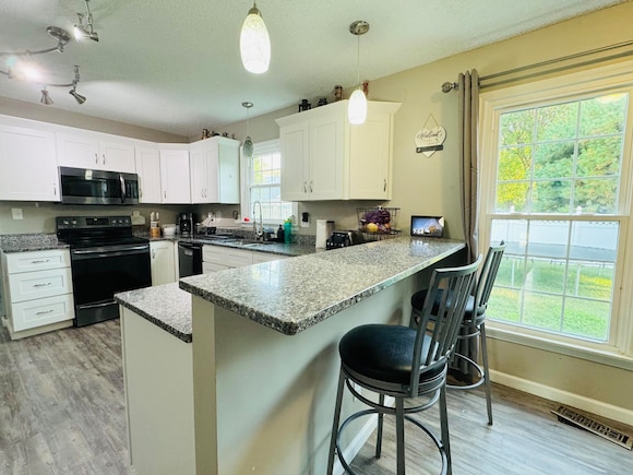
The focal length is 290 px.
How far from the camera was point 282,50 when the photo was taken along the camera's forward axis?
7.21ft

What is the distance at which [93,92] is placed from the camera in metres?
2.94

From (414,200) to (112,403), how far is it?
2.72 m

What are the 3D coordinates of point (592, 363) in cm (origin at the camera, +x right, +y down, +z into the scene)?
(179, 82, 189)

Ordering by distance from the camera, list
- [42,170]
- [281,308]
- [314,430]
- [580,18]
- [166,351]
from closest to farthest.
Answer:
1. [281,308]
2. [166,351]
3. [314,430]
4. [580,18]
5. [42,170]

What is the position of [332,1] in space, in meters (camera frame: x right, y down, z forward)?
(0.09, -1.37, 1.68)

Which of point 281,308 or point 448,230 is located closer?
point 281,308

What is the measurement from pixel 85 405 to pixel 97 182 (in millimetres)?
2618

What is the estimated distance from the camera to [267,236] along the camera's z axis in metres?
3.62

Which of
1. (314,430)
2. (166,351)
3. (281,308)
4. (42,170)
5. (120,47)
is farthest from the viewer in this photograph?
(42,170)

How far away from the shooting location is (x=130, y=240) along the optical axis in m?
3.57

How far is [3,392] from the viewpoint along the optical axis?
6.68 feet

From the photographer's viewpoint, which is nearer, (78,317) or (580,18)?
(580,18)

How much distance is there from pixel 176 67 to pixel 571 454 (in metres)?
3.76

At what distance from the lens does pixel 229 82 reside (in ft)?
8.97

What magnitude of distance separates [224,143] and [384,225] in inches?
99.4

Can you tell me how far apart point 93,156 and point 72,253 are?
3.97ft

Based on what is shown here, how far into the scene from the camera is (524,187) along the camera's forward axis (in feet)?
6.91

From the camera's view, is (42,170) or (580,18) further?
(42,170)

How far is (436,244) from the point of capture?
2023 mm

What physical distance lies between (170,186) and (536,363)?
4.54m

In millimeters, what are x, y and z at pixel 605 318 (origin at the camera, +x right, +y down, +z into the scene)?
(1873, 524, 1890)

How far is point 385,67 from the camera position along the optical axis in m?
2.48
